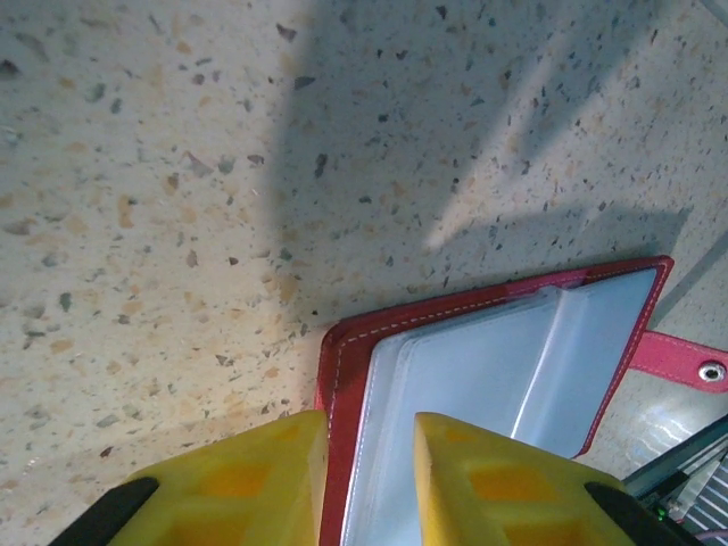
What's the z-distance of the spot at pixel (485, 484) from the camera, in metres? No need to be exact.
0.07 metres.
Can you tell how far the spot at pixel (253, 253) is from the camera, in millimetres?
80 millimetres.
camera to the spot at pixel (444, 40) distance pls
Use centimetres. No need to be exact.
8 centimetres.
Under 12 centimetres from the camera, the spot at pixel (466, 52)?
Yep.
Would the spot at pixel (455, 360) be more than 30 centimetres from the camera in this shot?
Nope.
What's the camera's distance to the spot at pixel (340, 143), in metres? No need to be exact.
0.08 metres.
